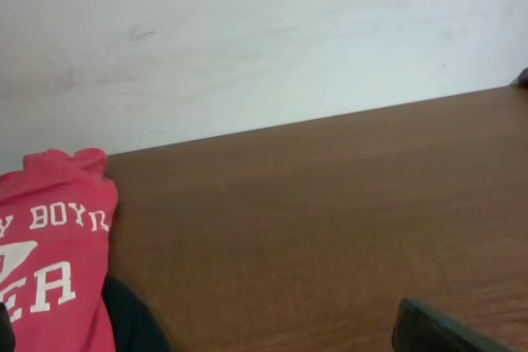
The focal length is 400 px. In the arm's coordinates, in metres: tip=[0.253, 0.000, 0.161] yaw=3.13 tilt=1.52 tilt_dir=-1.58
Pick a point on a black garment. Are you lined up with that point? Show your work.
Black garment: pixel (138, 338)
Going straight down, the gripper lands: below the picture
Gap right in the picture ≈ -0.074 m
Gap up in the picture ≈ 0.132 m
Picture right, in the arm's axes = (cos(yaw), sin(yaw)) = (cos(3.13), sin(3.13)) = (-1.000, 0.012)
Picture up, in the arm's axes = (-sin(yaw), cos(yaw)) = (-0.012, -1.000)
Move = gap right · picture right + gap up · picture up = -0.074 · (-1.000, 0.012) + 0.132 · (-0.012, -1.000) = (0.072, -0.133) m
New position = tip + move = (0.253, 0.000) + (0.072, -0.133) = (0.325, -0.133) m
Length of the move = √(0.072² + (-0.133)²) = 0.151 m
Lined up (within 0.02 m)? 0.151 ≥ 0.02, so no
